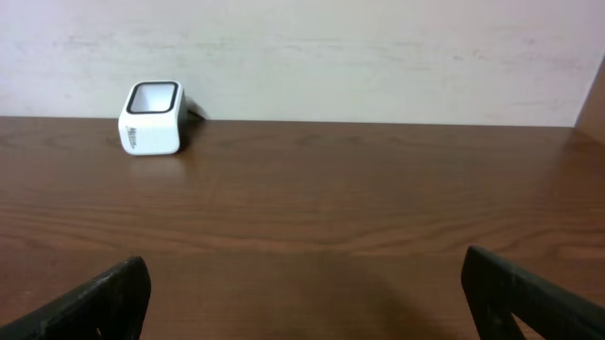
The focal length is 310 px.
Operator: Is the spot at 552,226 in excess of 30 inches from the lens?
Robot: no
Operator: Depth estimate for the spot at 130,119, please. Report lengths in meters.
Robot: 0.451 meters
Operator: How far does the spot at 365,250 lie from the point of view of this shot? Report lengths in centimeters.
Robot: 31.5 centimeters
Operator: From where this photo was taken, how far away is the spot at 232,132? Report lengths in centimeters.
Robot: 55.1 centimeters
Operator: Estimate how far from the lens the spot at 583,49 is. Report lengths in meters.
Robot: 0.511 meters
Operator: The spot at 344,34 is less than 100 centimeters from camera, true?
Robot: yes
